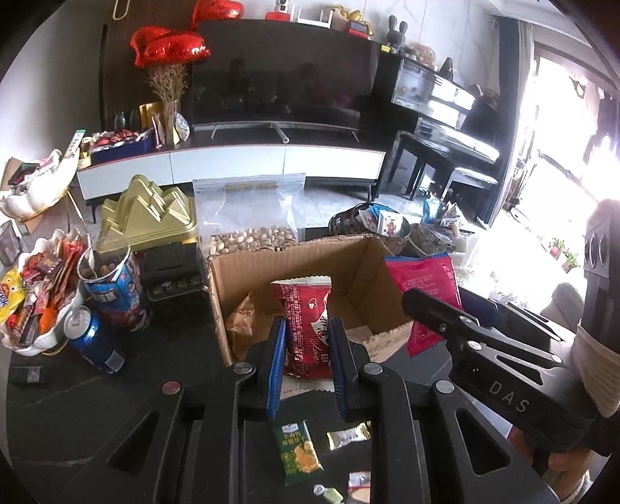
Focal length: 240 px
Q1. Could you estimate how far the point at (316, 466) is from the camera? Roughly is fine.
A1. approximately 9 inches

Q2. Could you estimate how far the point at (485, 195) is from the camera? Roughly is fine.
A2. approximately 66 inches

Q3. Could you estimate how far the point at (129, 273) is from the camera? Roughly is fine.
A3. approximately 10 inches

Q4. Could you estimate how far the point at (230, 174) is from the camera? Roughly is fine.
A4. approximately 48 inches

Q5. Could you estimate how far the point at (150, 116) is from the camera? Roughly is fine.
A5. approximately 38 inches

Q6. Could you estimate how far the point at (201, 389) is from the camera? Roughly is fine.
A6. approximately 3 inches

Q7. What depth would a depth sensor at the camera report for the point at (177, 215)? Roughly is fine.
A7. approximately 14 inches

